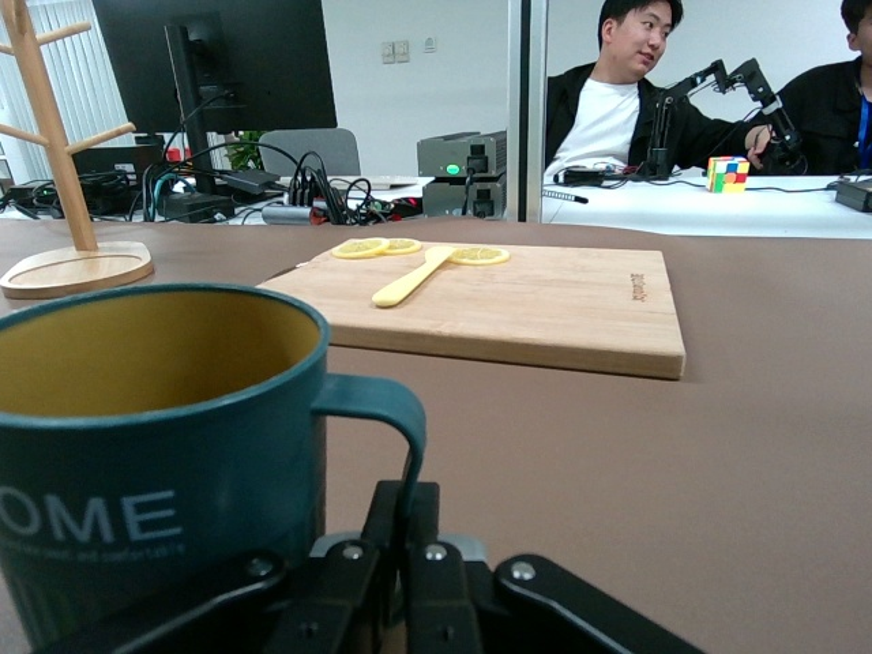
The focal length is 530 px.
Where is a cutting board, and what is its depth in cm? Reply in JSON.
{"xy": [555, 307], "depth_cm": 37.2}
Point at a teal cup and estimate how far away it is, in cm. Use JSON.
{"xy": [106, 477], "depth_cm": 8.7}
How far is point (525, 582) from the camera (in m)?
0.106
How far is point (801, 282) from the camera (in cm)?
44.8
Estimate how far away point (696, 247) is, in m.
0.574
